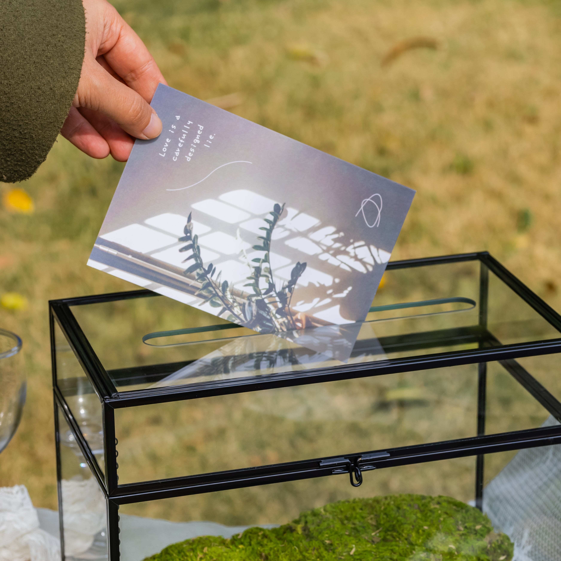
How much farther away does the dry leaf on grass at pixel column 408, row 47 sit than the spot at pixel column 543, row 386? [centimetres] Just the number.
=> 83.4
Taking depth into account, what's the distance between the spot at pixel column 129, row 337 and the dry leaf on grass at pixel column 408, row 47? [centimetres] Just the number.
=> 93.3
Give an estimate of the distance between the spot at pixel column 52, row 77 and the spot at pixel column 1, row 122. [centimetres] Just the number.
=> 3.6
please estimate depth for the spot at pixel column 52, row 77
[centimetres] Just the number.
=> 53.7
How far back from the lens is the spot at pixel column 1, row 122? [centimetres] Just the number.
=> 54.0
